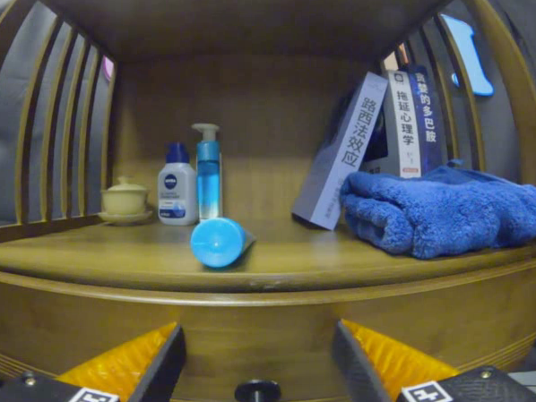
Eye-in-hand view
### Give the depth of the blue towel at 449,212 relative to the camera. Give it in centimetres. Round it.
17

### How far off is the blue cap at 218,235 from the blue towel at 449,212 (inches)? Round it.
6

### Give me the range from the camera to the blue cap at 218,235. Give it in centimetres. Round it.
17

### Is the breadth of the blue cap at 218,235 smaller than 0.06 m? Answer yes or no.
Yes.

